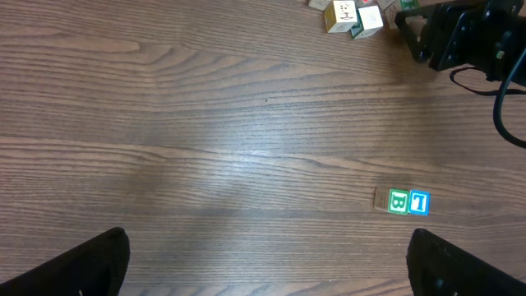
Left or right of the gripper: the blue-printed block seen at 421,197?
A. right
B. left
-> A.
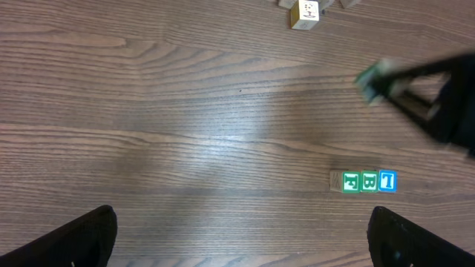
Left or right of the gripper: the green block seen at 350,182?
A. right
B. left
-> A.
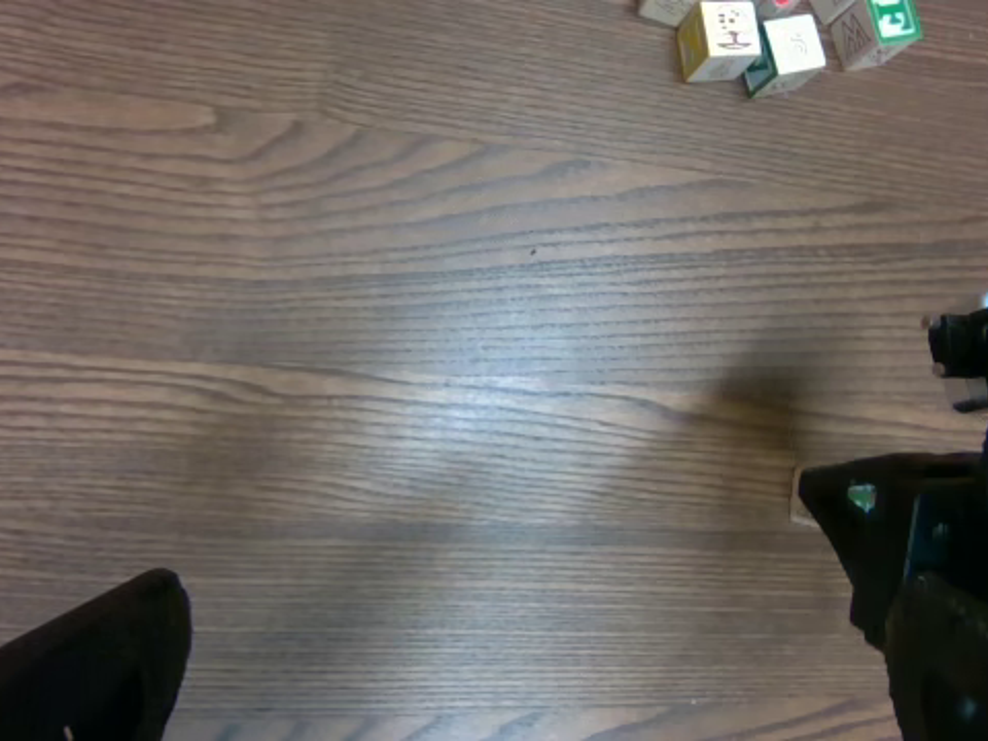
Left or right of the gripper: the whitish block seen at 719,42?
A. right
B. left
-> A.
